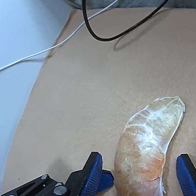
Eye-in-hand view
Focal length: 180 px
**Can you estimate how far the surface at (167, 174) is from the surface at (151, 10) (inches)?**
7.3 inches

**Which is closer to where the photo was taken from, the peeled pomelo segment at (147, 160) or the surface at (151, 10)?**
The peeled pomelo segment at (147, 160)

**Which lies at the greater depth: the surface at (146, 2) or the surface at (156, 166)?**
The surface at (146, 2)

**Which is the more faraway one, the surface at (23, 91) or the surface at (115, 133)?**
The surface at (23, 91)

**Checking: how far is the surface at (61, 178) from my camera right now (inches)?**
7.3 inches

